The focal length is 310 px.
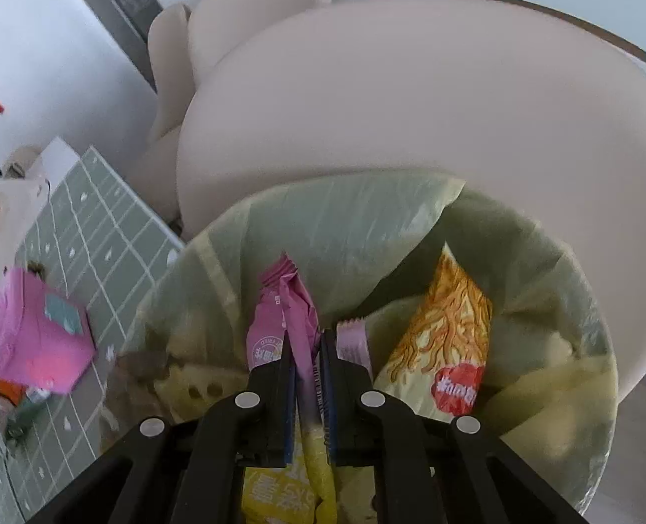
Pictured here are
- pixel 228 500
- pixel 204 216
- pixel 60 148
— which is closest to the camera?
pixel 228 500

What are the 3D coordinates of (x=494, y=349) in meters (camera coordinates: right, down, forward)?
(0.084, 0.042, 0.130)

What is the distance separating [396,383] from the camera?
0.11 m

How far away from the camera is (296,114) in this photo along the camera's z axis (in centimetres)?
14.8

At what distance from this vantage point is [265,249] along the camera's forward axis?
0.501ft

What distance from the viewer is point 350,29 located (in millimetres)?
117

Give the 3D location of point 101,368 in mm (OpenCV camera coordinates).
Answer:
(-181, 88, 195)

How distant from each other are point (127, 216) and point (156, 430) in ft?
0.93

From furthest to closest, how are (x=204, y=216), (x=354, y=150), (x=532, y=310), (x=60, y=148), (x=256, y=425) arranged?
(x=60, y=148), (x=204, y=216), (x=354, y=150), (x=532, y=310), (x=256, y=425)

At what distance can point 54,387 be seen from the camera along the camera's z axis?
0.17m

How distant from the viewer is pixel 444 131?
0.13 metres

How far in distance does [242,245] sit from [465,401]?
0.426 ft

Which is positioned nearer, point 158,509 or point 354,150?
point 158,509

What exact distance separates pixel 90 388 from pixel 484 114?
0.33 m

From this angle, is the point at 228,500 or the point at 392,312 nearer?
the point at 228,500

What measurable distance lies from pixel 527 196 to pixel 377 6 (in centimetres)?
11.8

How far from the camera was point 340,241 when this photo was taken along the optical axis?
0.15 metres

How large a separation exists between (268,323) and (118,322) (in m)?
0.18

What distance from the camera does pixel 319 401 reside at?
9.5cm

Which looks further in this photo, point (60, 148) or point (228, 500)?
point (60, 148)

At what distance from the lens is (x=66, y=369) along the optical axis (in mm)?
177

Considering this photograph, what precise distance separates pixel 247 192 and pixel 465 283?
132 mm

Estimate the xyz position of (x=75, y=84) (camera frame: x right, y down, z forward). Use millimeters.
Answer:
(-1537, -1137, 1223)
